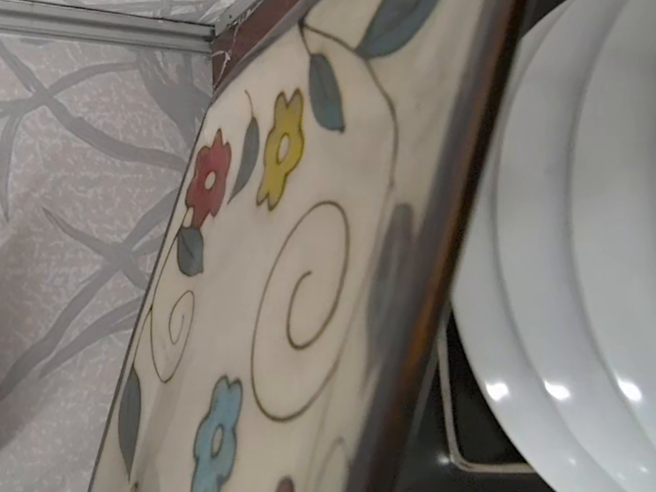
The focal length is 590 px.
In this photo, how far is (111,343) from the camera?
74.7cm

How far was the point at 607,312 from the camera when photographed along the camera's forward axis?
19.4 cm

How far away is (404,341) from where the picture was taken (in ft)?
0.250

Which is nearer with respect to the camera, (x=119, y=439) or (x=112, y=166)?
(x=119, y=439)

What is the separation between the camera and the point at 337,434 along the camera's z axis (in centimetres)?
8.4

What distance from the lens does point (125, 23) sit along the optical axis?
75.2cm

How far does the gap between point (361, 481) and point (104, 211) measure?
2.435 ft

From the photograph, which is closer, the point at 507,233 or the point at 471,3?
the point at 471,3

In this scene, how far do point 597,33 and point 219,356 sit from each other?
148 millimetres

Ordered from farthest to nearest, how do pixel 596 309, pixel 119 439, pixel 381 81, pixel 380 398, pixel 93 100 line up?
pixel 93 100
pixel 119 439
pixel 596 309
pixel 381 81
pixel 380 398

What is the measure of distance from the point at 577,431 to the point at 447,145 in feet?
0.520

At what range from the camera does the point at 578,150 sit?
0.198m

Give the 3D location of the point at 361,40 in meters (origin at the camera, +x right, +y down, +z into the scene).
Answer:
(0.005, -0.040, 0.128)

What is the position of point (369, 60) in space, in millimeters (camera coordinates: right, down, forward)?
(7, -34, 121)

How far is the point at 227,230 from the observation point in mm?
189

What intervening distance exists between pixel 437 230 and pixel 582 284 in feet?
0.430

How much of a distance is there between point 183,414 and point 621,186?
13.6 centimetres

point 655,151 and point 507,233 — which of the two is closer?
point 655,151

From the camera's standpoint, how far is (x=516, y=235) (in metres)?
0.212

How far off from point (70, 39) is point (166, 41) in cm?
13.3

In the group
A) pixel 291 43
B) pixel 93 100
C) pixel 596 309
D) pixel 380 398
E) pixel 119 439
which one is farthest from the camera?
pixel 93 100

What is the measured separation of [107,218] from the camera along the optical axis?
75.2cm

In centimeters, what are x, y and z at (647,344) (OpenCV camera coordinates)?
(8.0, 2.4, 18.9)
